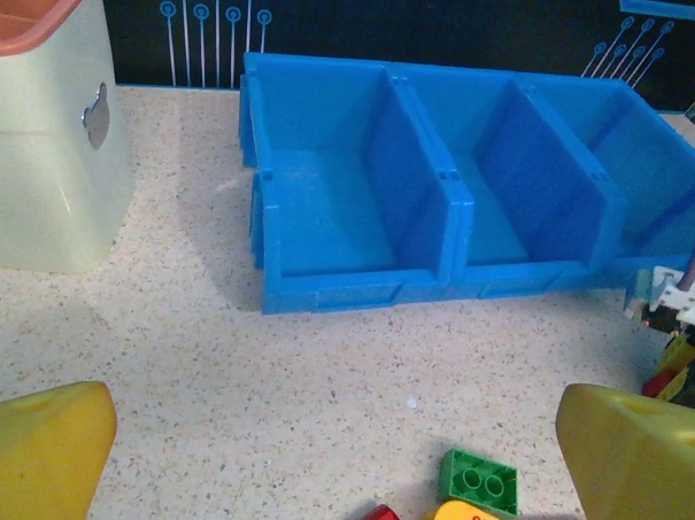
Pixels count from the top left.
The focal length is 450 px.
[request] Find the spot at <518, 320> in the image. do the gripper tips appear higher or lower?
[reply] Lower.
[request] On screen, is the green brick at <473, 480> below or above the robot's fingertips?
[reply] Below.
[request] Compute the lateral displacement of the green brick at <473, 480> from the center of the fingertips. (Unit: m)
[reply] 0.098 meters to the right.
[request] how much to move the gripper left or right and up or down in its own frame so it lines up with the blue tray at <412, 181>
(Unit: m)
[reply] 0.069 meters to the right; 0.060 meters down.
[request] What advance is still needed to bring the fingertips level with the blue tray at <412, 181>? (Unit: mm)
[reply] ~316 millimeters.
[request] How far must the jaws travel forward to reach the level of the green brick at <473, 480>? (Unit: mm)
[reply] ~134 millimeters.
